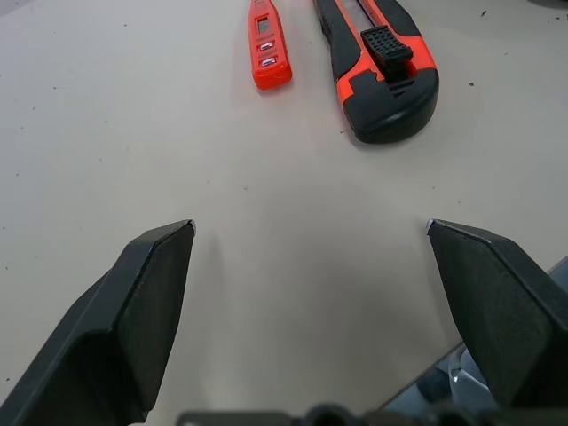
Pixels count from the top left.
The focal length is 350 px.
Seen from the camera, the point at (296, 311) lies at a depth of 0.104 meters.
From the lens, the point at (307, 175) is about 0.130 meters away.
distance from the point at (373, 60) to the point at (243, 213) is roughly 0.078 meters
The depth of the point at (353, 289) is 0.104 meters.
From where the picture was taken, the point at (243, 213) is about 0.126 meters away.
